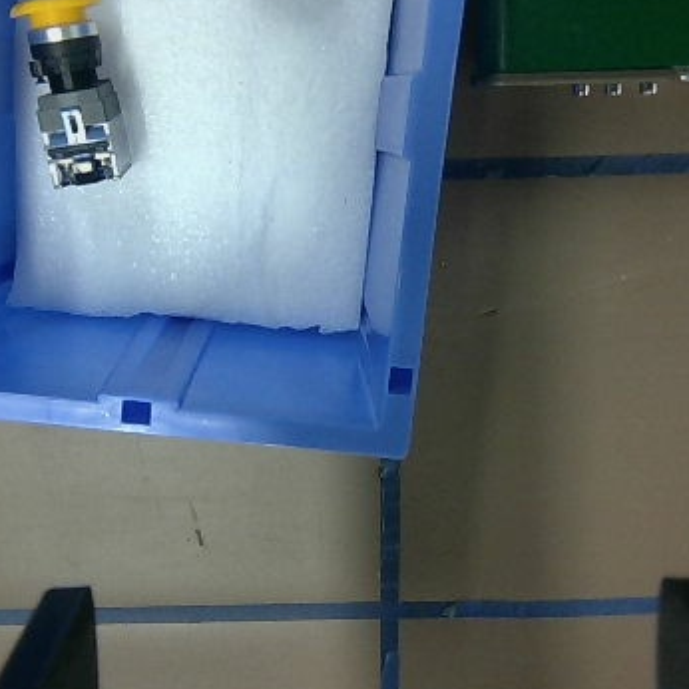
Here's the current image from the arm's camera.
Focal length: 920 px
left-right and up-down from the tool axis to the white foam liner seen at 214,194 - left by 5cm; up by 6cm
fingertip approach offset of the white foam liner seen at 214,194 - 28cm
